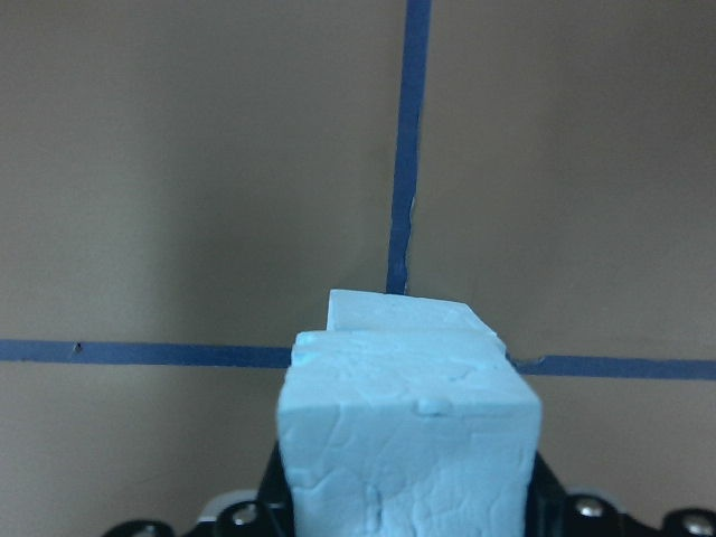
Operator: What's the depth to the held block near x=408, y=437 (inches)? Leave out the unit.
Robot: 4.9
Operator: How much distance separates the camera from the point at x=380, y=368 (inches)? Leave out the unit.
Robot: 5.5
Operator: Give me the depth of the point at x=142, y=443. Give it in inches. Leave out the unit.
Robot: 9.4
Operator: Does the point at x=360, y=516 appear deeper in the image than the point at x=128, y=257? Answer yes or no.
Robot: No
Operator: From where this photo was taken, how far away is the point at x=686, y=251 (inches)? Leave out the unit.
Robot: 9.1
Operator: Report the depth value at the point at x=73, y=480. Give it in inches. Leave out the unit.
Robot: 9.4
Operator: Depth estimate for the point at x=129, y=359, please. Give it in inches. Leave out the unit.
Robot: 9.0
